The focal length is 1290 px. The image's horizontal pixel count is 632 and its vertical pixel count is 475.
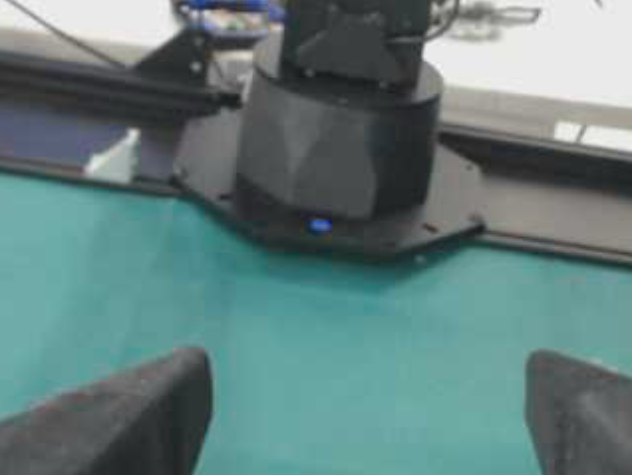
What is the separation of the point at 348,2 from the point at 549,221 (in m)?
0.198

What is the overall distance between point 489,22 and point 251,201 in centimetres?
64.9

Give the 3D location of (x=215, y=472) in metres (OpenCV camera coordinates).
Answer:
(-0.044, 0.104, 0.569)

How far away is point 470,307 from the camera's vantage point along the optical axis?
723 millimetres

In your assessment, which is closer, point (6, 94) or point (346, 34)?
point (346, 34)

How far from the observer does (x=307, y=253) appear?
75.1 cm

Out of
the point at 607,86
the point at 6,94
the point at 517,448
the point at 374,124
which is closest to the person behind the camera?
the point at 517,448

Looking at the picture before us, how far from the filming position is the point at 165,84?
3.002ft

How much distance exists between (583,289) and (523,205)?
0.104m

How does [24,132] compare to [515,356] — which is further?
[24,132]

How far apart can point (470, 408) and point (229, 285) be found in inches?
6.17

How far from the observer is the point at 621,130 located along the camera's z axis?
1.215 m

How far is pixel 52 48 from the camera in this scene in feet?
3.697

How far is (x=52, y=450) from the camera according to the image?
4.27 inches

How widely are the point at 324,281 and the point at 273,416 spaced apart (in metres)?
0.136

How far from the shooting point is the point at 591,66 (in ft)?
4.210

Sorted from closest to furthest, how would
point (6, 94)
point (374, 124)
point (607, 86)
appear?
point (374, 124)
point (6, 94)
point (607, 86)

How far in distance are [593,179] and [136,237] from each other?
0.331 metres

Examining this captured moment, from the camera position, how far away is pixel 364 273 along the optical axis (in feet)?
2.430

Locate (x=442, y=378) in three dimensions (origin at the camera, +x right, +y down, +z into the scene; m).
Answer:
(0.064, 0.072, 0.656)

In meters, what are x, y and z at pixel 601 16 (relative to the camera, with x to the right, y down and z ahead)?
(0.314, -0.243, 1.431)

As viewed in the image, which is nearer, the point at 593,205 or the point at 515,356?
the point at 515,356

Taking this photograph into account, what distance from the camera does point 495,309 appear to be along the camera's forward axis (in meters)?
0.724
